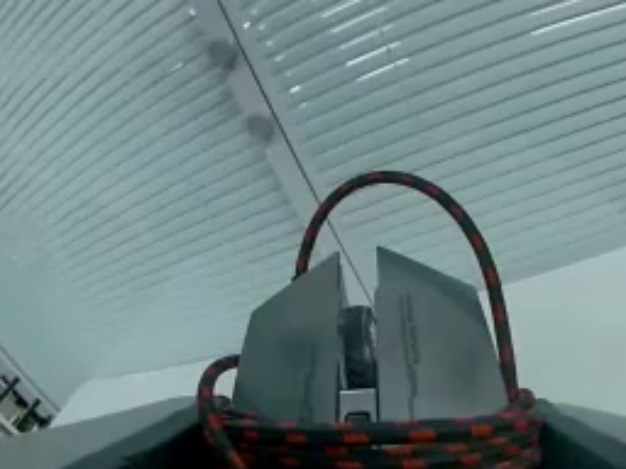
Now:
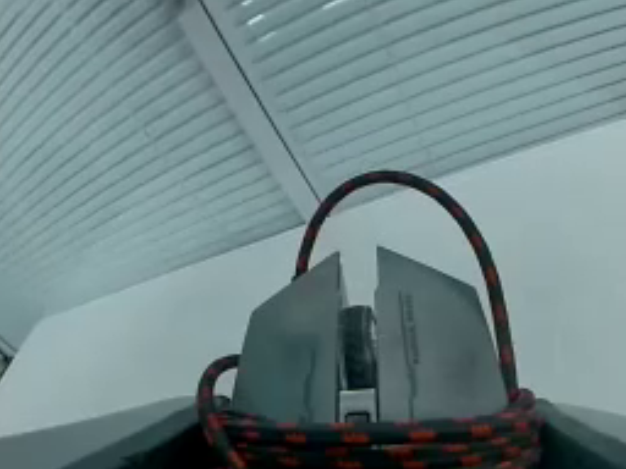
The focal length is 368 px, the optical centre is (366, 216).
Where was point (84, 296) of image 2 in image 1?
[139, 366]
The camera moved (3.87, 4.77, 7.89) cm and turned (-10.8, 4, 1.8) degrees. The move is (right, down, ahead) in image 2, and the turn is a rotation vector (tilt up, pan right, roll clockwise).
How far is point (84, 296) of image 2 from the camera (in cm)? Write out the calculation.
Same point in image 1: (139, 366)
Lens distortion: too large to triangulate
Depth by eye: about 64.6 cm
